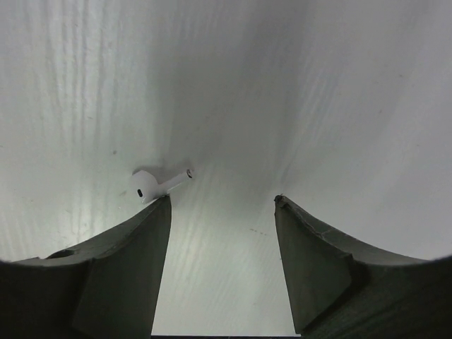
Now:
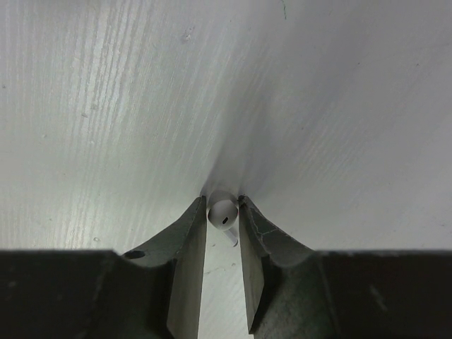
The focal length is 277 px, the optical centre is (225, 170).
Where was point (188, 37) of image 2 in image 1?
out of view
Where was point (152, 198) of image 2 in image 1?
[0, 91]
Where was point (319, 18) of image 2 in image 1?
out of view
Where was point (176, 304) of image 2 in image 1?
on the gripper
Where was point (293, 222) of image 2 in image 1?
[203, 100]
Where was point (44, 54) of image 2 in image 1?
out of view
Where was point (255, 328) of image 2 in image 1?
on the gripper
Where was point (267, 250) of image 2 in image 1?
on the gripper
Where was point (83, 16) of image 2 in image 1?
out of view
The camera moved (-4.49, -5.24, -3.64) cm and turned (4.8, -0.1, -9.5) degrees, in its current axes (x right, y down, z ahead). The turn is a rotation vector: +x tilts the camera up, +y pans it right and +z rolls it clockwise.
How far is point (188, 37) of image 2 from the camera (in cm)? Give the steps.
Same point in image 1: out of view, so can't triangulate
Depth by eye ≈ 11.1 cm
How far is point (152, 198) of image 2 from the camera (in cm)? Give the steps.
Same point in image 1: (0, 91)
Lens distortion: small
Without the rotation = (0, 91) rotated by (-4.8, 0.1, 9.5) degrees = (20, 81)
Disparity in x = 20 - 152 = -132 px
Pixels from centre = 20 - 225 = -205 px
Depth = (focal length · move right - pixels from centre · move ahead) / disparity = (277 · (-4.49) - (-205) · (-3.64)) / (-132) = (-1243.73 - 746.2) / (-132) = -1989.93 / (-132) = 15.1 cm
